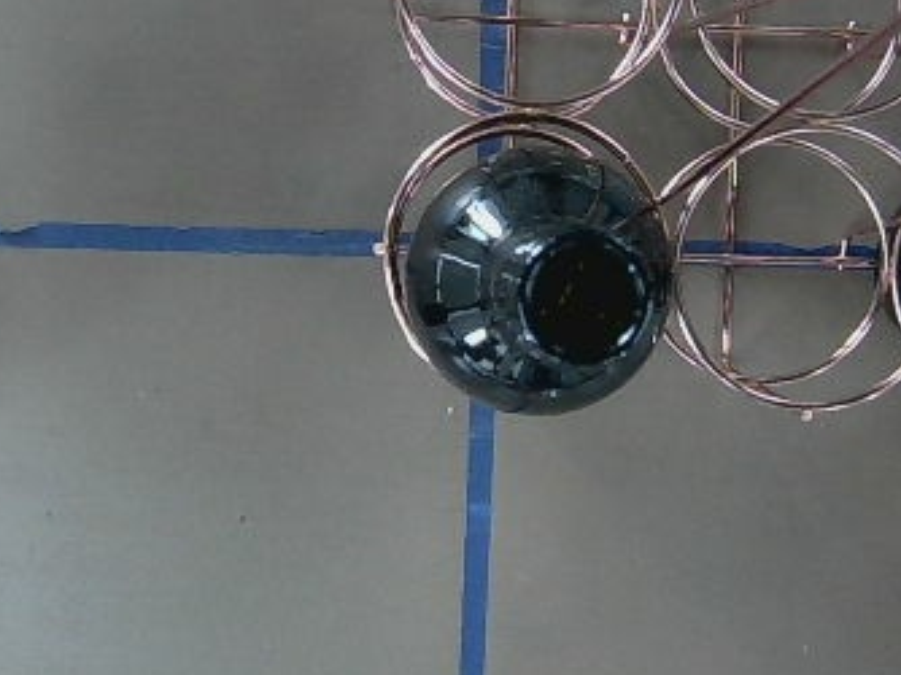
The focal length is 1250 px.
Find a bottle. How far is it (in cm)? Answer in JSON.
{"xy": [538, 268], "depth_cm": 23.2}
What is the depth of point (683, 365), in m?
0.49
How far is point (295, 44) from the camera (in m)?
0.48
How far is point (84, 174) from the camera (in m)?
0.48
